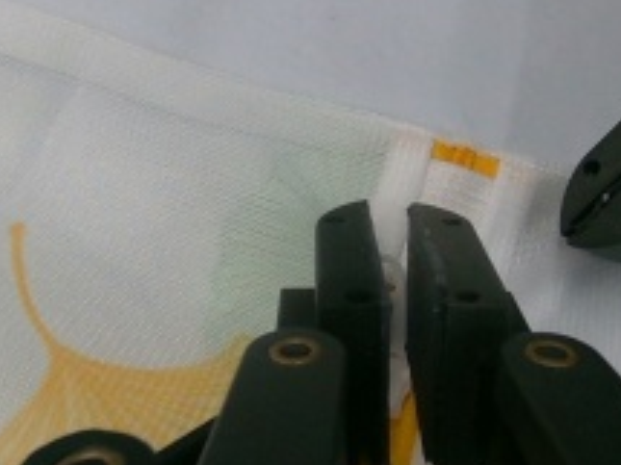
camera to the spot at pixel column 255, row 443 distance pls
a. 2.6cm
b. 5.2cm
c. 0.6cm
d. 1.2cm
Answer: b. 5.2cm
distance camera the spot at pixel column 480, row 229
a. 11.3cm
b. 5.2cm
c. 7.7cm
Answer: a. 11.3cm
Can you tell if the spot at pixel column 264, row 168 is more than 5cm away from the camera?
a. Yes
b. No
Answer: a. Yes
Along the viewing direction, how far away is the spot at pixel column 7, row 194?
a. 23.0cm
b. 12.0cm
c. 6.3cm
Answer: b. 12.0cm
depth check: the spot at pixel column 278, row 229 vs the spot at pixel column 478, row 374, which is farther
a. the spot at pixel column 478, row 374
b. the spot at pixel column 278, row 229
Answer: b. the spot at pixel column 278, row 229
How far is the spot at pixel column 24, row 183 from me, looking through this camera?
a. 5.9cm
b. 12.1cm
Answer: b. 12.1cm
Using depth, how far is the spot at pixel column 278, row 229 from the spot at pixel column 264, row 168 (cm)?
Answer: 1.3cm
